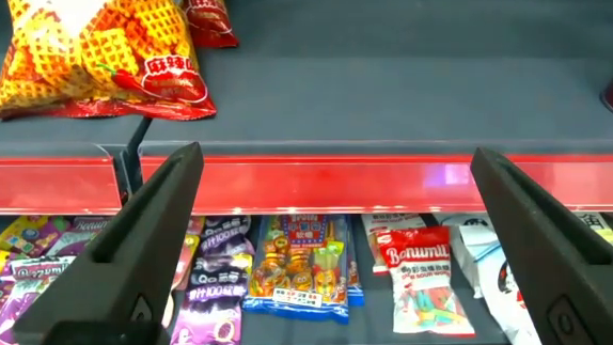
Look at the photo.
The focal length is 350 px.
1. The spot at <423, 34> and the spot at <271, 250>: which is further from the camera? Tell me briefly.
The spot at <271, 250> is the farther one.
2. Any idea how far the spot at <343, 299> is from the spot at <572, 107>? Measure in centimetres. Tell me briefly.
Roughly 42.0 cm in a straight line.
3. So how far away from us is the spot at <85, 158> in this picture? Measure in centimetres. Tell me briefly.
Roughly 24.0 cm.
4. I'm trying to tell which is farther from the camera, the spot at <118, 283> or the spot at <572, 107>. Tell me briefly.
The spot at <572, 107> is more distant.
